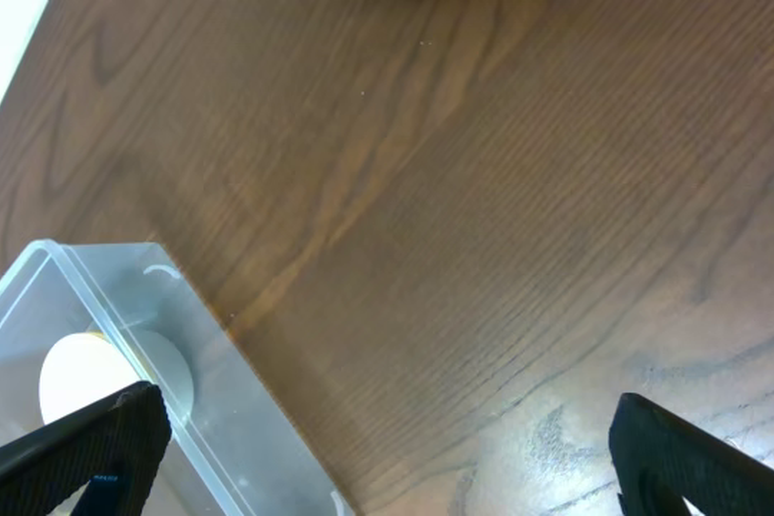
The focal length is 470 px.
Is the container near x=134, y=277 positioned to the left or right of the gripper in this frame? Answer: left
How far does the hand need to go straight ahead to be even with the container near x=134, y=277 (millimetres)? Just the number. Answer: 285
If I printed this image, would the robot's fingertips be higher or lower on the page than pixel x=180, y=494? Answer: higher
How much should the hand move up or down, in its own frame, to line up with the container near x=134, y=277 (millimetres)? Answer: 113 down
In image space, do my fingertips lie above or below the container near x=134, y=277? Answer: below
